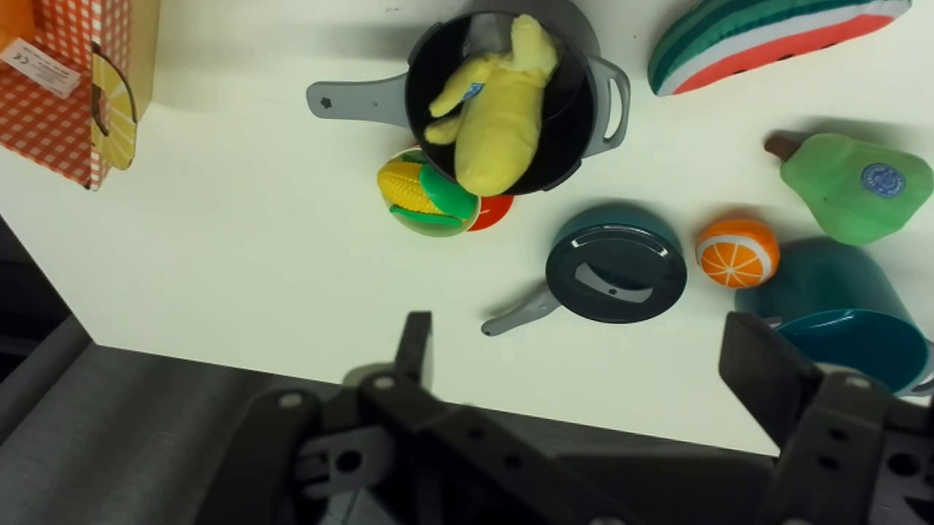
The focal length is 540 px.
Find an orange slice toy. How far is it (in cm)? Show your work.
Location: (736, 252)
Endpoints: (732, 217), (743, 288)
Apparent size = sqrt((743 - 732)**2 + (288 - 217)**2) = 72 px
True size ~ 5.4 cm
Depth = focal length * true size / apparent size = 540 * 5.4 / 72 = 40.5 cm
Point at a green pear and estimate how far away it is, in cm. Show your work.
Location: (854, 186)
Endpoints: (831, 237), (856, 141)
Apparent size = sqrt((856 - 831)**2 + (237 - 141)**2) = 99 px
True size ~ 6.3 cm
Depth = focal length * true size / apparent size = 540 * 6.3 / 99 = 34.4 cm
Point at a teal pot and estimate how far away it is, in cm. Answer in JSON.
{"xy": [854, 343], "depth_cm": 41.4}
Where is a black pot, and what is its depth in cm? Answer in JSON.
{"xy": [572, 131], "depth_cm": 33.6}
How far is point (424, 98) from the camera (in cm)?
33.6
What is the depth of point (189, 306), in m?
0.651
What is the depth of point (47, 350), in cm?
105.5
